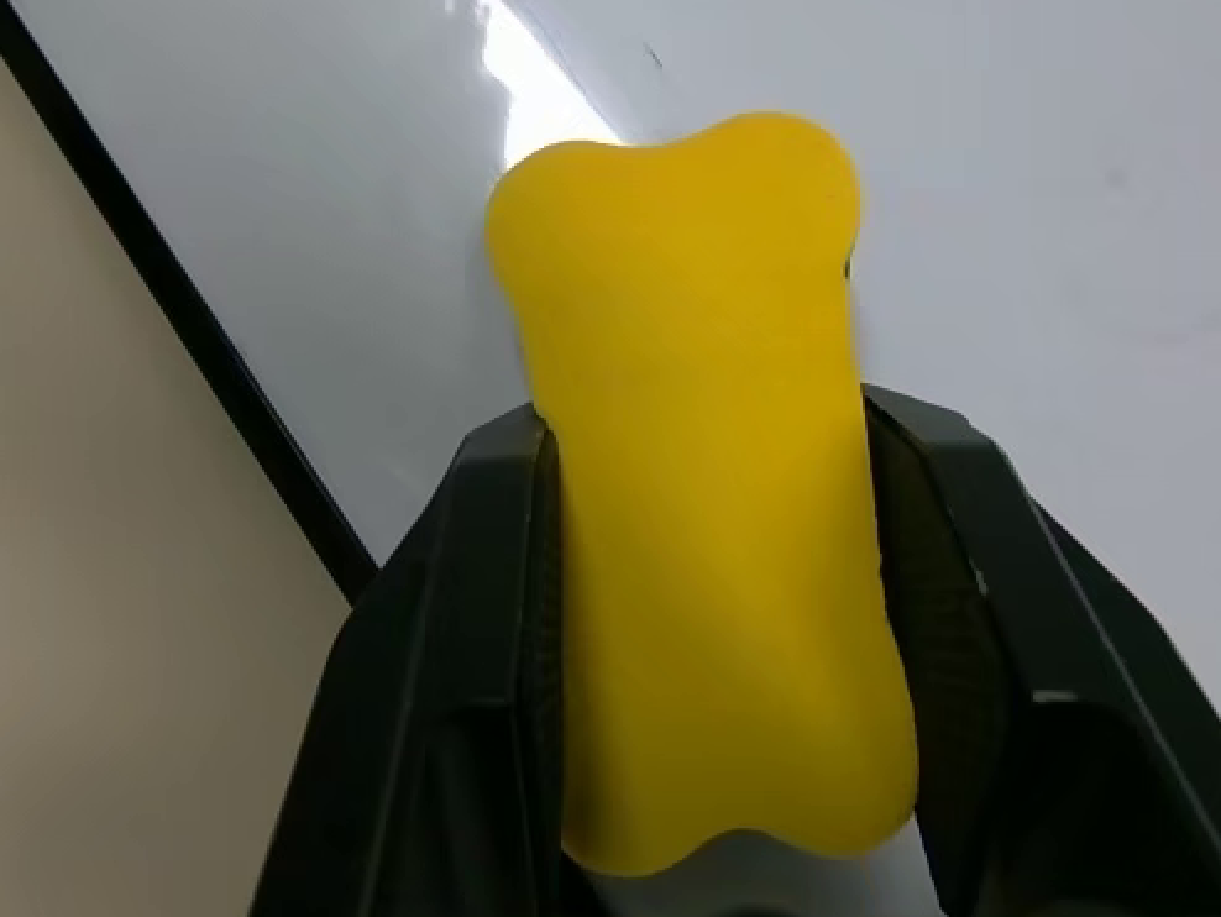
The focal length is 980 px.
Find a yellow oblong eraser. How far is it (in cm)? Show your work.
Pixel: (735, 693)
Opposite edges: (666, 143), (735, 827)
Span in the image = sqrt((735 - 666)**2 + (827 - 143)**2) = 687 px
Physical span ~ 6.1 cm
Distance = focal length * physical span / span in the image = 980 * 6.1 / 687 = 8.7 cm
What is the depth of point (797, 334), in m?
0.089
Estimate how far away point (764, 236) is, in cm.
9.2
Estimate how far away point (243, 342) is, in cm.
10.6
